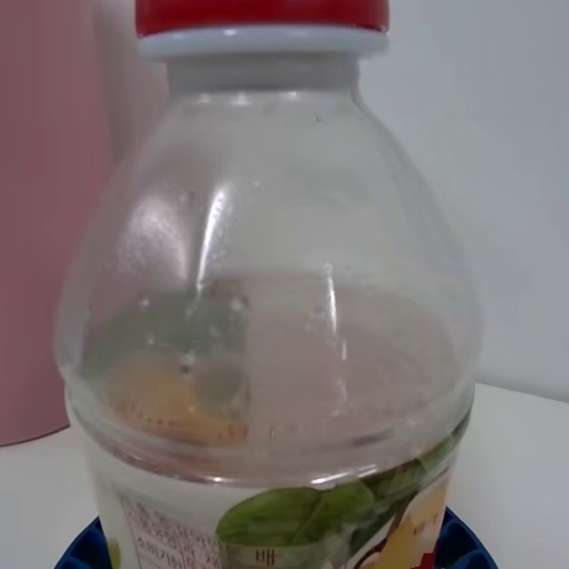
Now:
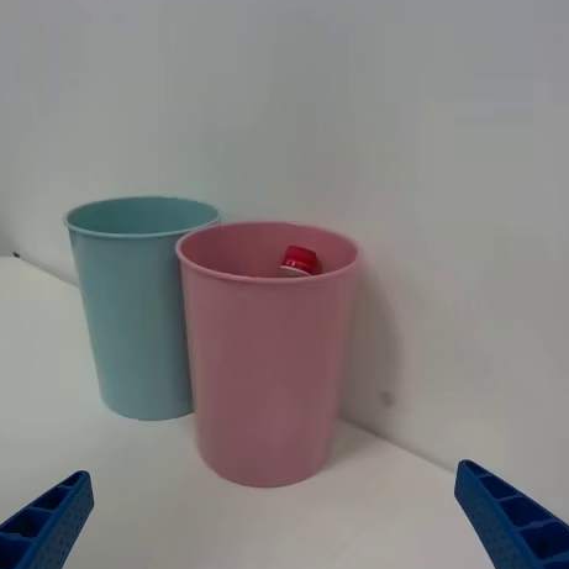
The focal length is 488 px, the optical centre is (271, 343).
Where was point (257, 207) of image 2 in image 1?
out of view
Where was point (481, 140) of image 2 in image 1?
out of view
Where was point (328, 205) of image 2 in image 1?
out of view
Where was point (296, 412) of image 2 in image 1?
[24, 286]
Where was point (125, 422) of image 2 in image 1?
out of view
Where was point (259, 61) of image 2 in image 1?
out of view
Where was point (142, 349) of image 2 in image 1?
out of view
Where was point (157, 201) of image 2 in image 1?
out of view
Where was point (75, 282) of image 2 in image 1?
out of view
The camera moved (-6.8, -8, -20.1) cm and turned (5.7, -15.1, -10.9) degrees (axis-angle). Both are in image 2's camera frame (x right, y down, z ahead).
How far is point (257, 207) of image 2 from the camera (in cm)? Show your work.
Same point in image 1: out of view, so can't triangulate
Estimated depth ≈ 54.2 cm
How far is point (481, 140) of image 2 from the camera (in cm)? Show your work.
Same point in image 1: out of view, so can't triangulate
Estimated depth ≈ 37.9 cm
